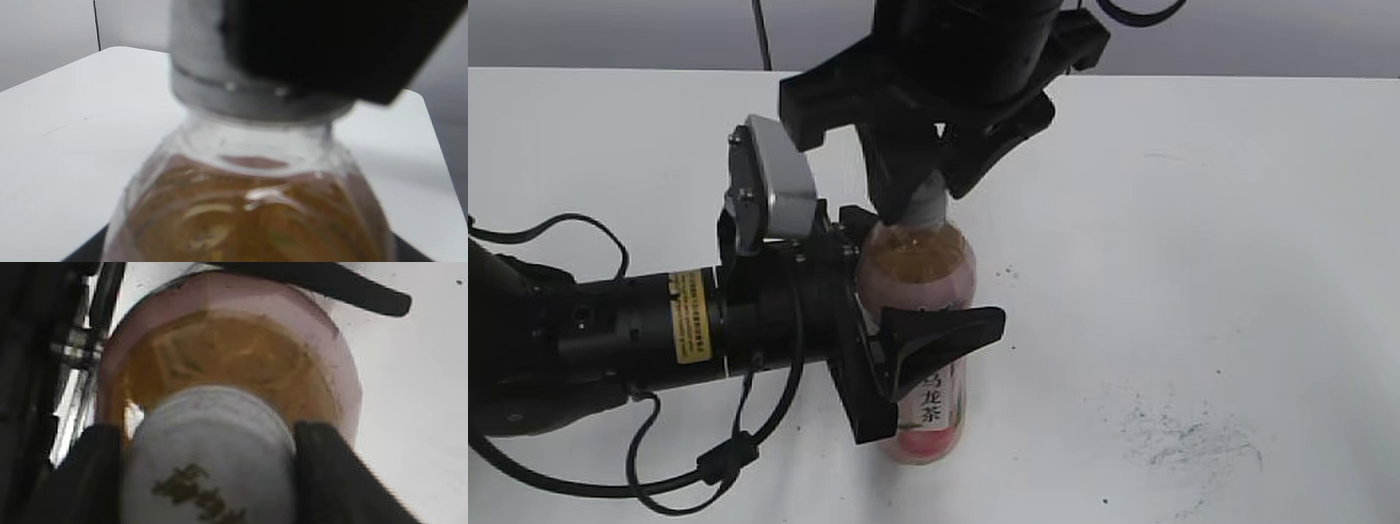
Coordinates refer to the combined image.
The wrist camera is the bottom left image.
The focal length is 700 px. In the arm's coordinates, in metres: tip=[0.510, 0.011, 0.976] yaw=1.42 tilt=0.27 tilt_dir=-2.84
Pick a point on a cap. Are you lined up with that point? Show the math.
Cap: at (203, 485)
Spot straight below the gripper: (211, 478)
Error right in the picture ≈ 0.000 m
Error up in the picture ≈ 0.002 m
Picture right, in the arm's axes = (cos(yaw), sin(yaw)) = (cos(1.42), sin(1.42)) = (0.150, 0.989)
Picture up, in the arm's axes = (-sin(yaw), cos(yaw)) = (-0.989, 0.150)
Move = error right * picture right + error up * picture up = 0.000 * (0.150, 0.989) + 0.002 * (-0.989, 0.150) = (-0.002, 0.000) m
New position = tip + move = (0.510, 0.011) + (-0.002, 0.000) = (0.508, 0.011) m
Distance to move = sqrt((-0.002)^2 + 0.000^2) = 0.002 m
Lined up (within 0.02 m)? 0.002 < 0.02, so yes
